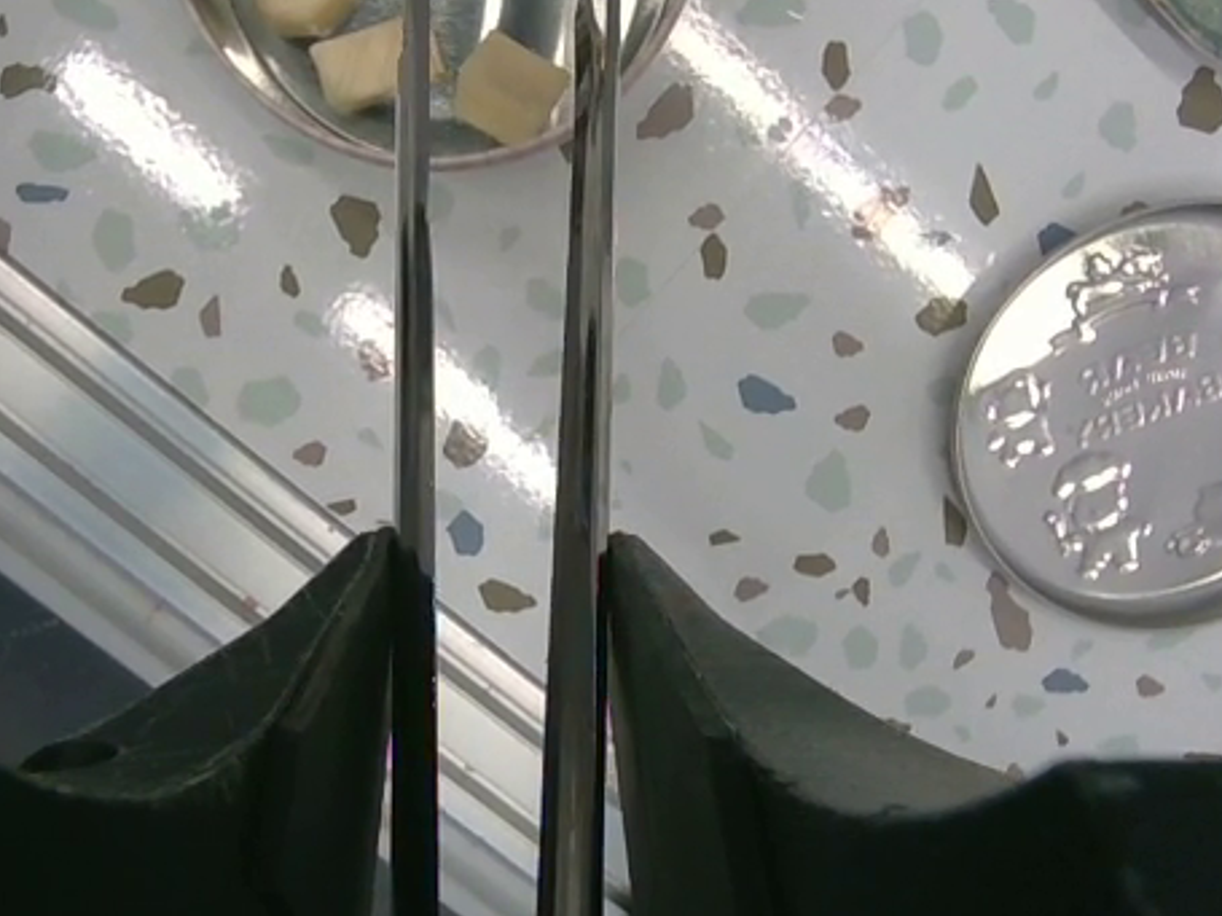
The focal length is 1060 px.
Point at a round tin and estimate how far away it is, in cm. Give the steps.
Location: (1153, 396)
Endpoints: (1150, 210), (1150, 624)
Size in pixels = 624 - 210 = 414 px
Real size: about 13.7 cm
Depth = focal length * real size / size in pixels = 1060 * 13.7 / 414 = 35.1 cm
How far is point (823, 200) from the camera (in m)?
0.325
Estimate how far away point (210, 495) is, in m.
0.351
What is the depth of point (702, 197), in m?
0.326
